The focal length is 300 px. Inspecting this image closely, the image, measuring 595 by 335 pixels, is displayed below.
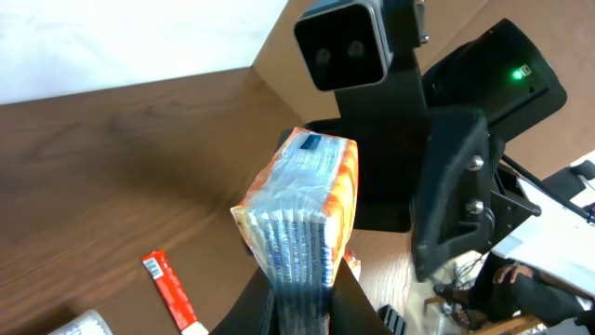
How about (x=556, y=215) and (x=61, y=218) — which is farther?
(x=61, y=218)

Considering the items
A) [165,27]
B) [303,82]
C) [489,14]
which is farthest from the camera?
[303,82]

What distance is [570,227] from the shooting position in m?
0.242

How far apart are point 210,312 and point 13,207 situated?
0.304 m

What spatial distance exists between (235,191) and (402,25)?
55.1cm

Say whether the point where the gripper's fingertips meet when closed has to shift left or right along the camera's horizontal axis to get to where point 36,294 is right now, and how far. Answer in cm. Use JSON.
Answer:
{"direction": "left", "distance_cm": 31.6}

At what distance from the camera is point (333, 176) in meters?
0.082

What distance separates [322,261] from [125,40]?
63.9 centimetres

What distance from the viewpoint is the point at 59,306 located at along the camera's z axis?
365 mm

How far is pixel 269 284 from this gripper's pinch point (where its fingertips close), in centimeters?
2.2

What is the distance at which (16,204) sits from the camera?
0.402 metres

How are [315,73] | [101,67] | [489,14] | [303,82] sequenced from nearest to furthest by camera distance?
1. [315,73]
2. [101,67]
3. [489,14]
4. [303,82]

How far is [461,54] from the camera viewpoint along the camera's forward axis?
21.1 cm

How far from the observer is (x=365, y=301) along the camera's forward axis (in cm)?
6.6

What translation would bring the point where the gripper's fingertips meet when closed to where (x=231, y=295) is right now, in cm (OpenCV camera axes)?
(-11.2, 17.8, 40.5)

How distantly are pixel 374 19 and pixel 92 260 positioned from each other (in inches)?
18.43

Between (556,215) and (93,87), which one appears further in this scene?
(93,87)

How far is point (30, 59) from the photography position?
1.487 ft

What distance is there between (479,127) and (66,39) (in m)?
0.591

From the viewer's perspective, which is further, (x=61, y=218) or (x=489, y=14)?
(x=489, y=14)

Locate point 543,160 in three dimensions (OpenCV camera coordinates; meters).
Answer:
(0.589, -0.017, 0.723)

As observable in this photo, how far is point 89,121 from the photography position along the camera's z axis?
54.2 cm

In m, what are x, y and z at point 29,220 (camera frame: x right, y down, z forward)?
(-0.363, 0.070, 0.400)

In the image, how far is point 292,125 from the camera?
947 millimetres

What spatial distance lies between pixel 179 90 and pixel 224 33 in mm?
188

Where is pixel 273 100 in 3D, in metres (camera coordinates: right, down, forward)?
(-0.085, -0.214, 0.970)

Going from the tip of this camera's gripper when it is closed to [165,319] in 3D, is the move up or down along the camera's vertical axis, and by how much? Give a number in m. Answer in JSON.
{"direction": "down", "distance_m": 0.180}
